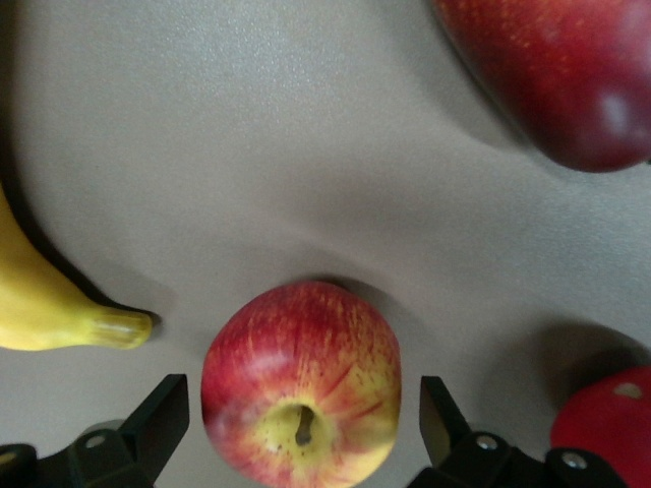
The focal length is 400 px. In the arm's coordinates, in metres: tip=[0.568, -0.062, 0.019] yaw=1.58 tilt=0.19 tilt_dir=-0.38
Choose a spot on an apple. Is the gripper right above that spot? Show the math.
Apple: pixel (301, 398)
Spot straight below the gripper: (304, 397)
Gap right in the image ≈ 0.005 m
Gap up in the image ≈ 0.027 m
Image right, in the arm's axes = (cos(yaw), sin(yaw)) = (cos(1.58), sin(1.58)) = (-0.009, 1.000)
Image up, in the arm's axes = (-sin(yaw), cos(yaw)) = (-1.000, -0.009)
Move = gap right × image right + gap up × image up = 0.005 × (-0.009, 1.000) + 0.027 × (-1.000, -0.009) = (-0.027, 0.005) m
Goal = tip + move = (0.568, -0.062) + (-0.027, 0.005) = (0.541, -0.057) m
Distance to move = √((-0.027)² + 0.005²) = 0.027 m
Lined up (within 0.02 m)? 0.027 ≥ 0.02, so no
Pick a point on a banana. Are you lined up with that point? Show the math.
Banana: pixel (46, 305)
Spot straight below the gripper: (304, 397)
Gap right in the image ≈ -0.109 m
Gap up in the image ≈ 0.039 m
Image right, in the arm's axes = (cos(yaw), sin(yaw)) = (cos(1.58), sin(1.58)) = (-0.009, 1.000)
Image up, in the arm's axes = (-sin(yaw), cos(yaw)) = (-1.000, -0.009)
Move = gap right × image right + gap up × image up = -0.109 × (-0.009, 1.000) + 0.039 × (-1.000, -0.009) = (-0.038, -0.109) m
Goal = tip + move = (0.568, -0.062) + (-0.038, -0.109) = (0.530, -0.171) m
Distance to move = √((-0.038)² + (-0.109)²) = 0.115 m
Lined up (within 0.02 m)? 0.115 ≥ 0.02, so no
